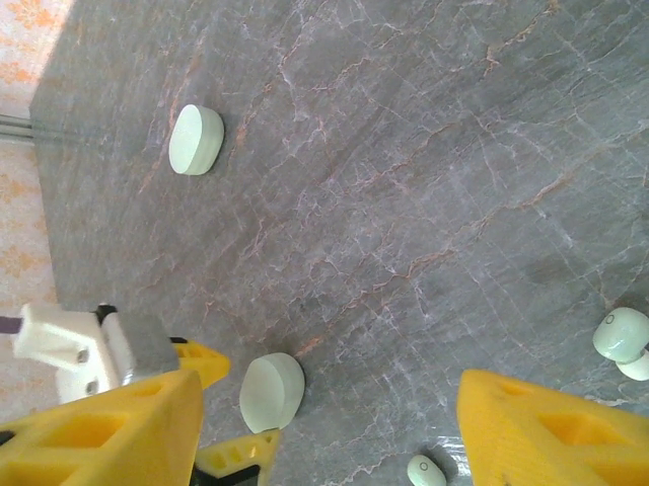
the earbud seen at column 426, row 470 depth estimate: 20.9 centimetres
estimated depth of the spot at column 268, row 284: 29.8 centimetres
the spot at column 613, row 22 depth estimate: 15.6 centimetres
